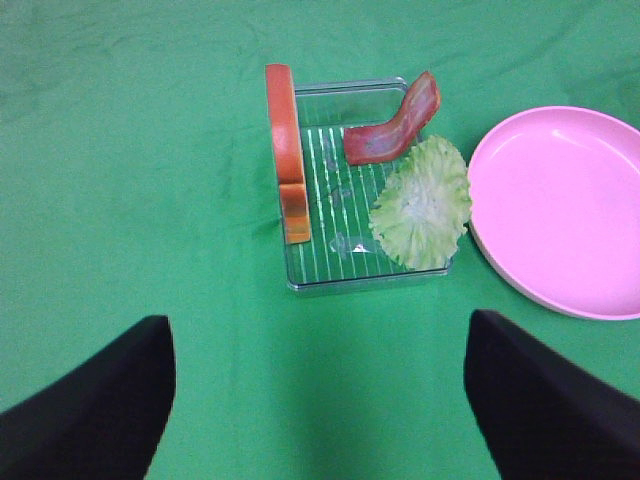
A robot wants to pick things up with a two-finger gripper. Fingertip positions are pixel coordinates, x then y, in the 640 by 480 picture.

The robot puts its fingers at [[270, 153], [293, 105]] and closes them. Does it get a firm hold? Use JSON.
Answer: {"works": false, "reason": "too_narrow"}

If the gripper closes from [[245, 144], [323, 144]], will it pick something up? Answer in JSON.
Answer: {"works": true}

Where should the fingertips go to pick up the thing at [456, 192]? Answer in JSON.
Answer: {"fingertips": [[362, 205], [391, 297]]}

